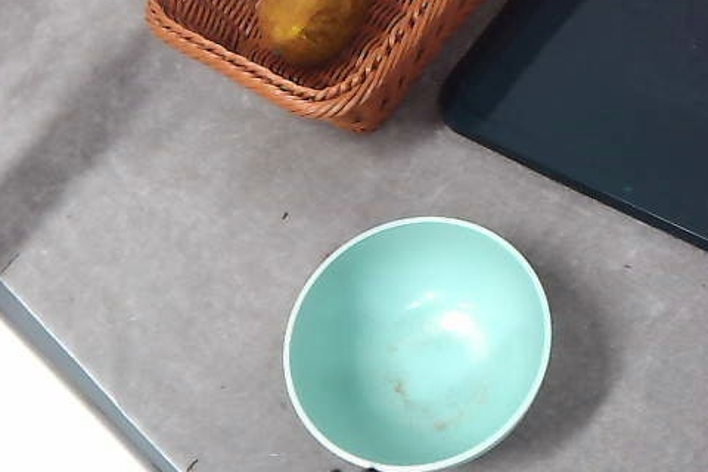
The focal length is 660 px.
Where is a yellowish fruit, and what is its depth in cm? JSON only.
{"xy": [310, 14], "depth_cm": 39.8}
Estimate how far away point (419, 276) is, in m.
0.34
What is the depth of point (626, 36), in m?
0.37
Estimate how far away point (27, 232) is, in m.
0.48
